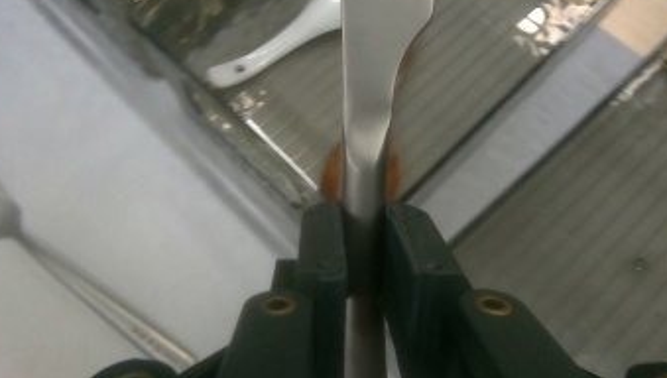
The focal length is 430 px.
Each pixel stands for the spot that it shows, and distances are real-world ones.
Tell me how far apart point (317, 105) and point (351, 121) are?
183 millimetres

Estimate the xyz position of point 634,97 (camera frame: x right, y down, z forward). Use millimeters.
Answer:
(189, -57, 274)

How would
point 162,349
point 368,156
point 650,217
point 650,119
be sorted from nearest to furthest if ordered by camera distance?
point 368,156, point 162,349, point 650,217, point 650,119

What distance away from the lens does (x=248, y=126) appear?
26.1cm

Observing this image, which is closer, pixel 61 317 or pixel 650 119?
pixel 61 317

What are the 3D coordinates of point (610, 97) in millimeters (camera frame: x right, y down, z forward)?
(175, -57, 274)

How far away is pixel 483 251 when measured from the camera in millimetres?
235

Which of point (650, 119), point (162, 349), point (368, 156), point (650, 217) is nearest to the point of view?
point (368, 156)

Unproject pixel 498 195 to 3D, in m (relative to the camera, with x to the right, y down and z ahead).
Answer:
(0.096, 0.004, 0.250)

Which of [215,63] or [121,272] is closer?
[121,272]

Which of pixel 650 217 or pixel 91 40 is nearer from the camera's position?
pixel 650 217

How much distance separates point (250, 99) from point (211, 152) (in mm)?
42

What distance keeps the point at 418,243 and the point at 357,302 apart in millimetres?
21

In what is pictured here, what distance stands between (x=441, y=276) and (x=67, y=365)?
0.219m

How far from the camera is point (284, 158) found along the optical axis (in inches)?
9.99

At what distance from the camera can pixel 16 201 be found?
0.794 ft

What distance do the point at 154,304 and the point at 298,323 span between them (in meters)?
0.187

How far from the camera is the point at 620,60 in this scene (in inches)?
11.29

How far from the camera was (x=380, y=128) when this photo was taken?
0.089m

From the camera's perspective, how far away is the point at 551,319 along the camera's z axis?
223mm

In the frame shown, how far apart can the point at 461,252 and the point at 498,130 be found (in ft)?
0.271

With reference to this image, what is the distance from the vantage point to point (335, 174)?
247 millimetres

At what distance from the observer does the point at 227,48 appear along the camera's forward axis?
28.2 centimetres
